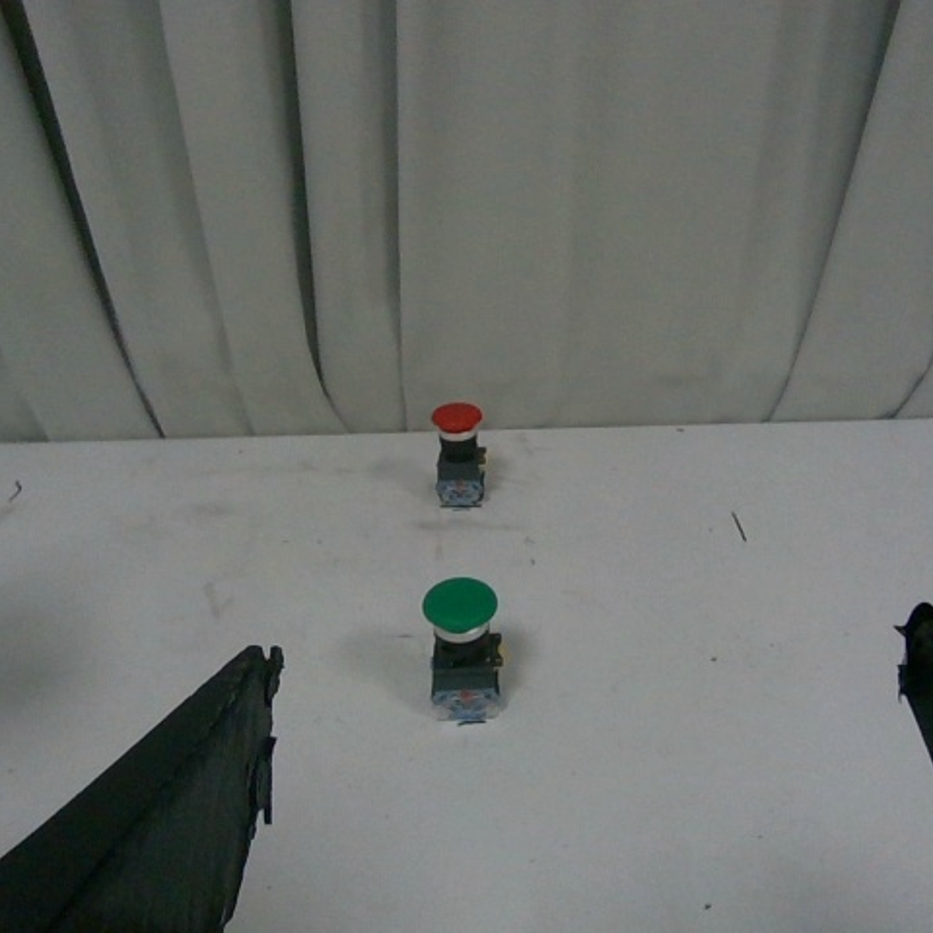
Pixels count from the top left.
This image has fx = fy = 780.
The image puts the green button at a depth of 391 millimeters.
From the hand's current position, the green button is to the left.
